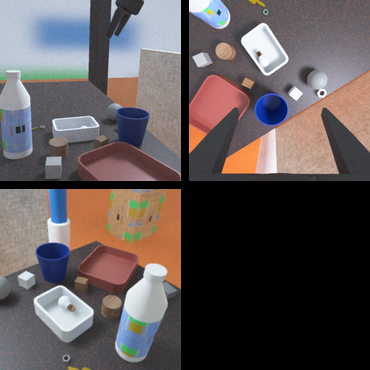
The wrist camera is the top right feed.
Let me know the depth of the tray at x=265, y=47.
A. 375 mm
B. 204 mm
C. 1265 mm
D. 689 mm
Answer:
A
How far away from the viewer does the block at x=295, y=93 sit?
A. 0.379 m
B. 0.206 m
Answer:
A
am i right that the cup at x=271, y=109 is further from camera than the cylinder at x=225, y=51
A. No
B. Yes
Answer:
B
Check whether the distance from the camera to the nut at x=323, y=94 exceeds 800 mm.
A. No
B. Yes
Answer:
A
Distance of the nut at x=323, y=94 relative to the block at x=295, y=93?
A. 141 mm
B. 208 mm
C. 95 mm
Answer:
C
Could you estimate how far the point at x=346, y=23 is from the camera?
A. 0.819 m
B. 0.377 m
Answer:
B
